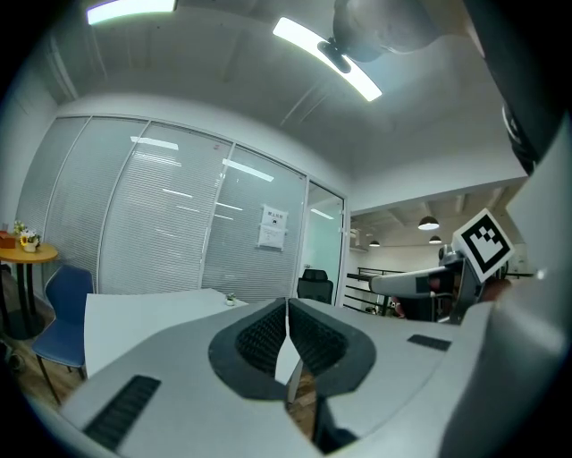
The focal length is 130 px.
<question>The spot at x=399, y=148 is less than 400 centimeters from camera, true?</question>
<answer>Yes</answer>
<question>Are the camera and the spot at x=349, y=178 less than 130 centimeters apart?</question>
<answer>No</answer>
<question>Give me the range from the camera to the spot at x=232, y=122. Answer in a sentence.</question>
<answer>I'd say 149 centimeters.</answer>
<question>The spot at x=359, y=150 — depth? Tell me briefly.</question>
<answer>Estimated at 262 centimeters.</answer>
